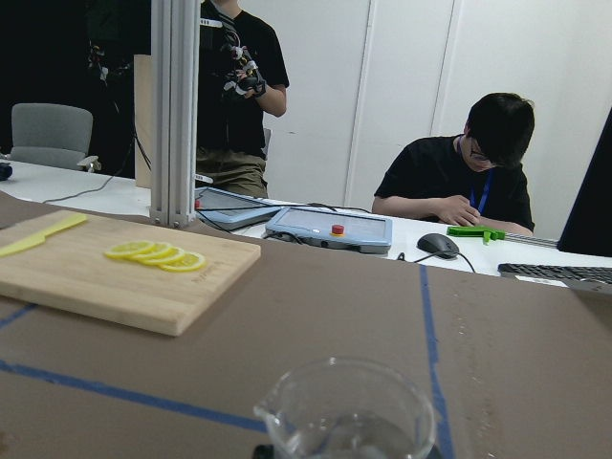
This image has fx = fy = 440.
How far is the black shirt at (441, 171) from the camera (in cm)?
148.9
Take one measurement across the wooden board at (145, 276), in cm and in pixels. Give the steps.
Physical size ≈ 25.1 cm
Edges: (16, 253), (222, 291)
Apparent size = √((222 − 16)² + (291 − 253)²) = 209 px
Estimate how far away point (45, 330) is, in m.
0.405
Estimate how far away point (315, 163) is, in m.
2.578
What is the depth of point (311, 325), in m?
0.463
